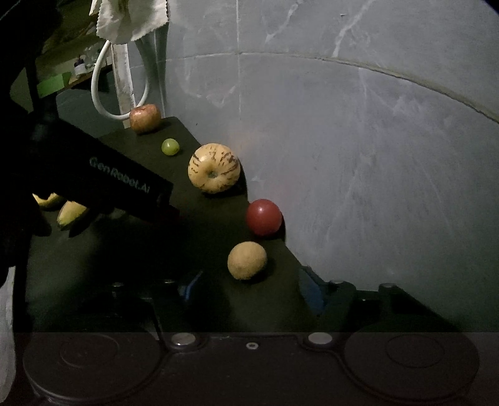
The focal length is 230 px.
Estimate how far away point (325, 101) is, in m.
0.112
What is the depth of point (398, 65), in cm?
6.6
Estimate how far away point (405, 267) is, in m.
0.096
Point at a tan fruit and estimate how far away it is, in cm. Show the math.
Position in the image: (247, 261)
Edge pixels: (229, 272), (263, 247)
Apparent size = √((263 - 229)² + (272 - 247)²) = 42 px
True size ≈ 2.9 cm
Distance from the camera = focal length · true size / apparent size = 230 · 2.9 / 42 = 15.9 cm
